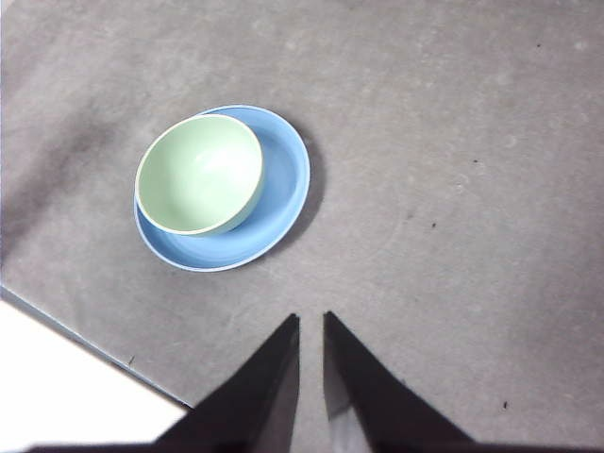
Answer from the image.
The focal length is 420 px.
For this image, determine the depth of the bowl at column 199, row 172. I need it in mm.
486 millimeters.
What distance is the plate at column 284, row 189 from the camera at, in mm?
460 millimeters.
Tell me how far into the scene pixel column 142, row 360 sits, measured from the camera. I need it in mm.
430 millimeters.
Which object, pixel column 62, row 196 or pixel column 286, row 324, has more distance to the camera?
Pixel column 62, row 196.
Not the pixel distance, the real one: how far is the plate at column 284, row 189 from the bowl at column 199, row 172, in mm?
104 millimeters.
